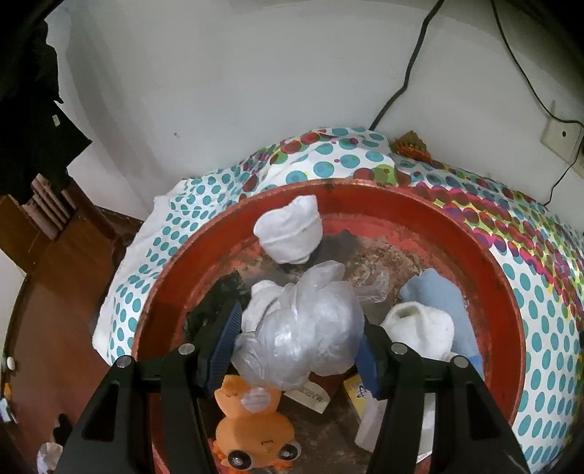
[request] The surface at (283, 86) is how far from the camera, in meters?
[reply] 0.294
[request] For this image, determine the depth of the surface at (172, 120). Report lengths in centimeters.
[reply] 41.7
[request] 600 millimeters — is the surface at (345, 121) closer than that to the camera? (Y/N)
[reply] Y
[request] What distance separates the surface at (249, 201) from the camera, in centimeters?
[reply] 20.9
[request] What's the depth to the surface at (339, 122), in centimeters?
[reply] 31.8
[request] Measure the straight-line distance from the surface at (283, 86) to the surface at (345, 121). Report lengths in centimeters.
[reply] 11.6
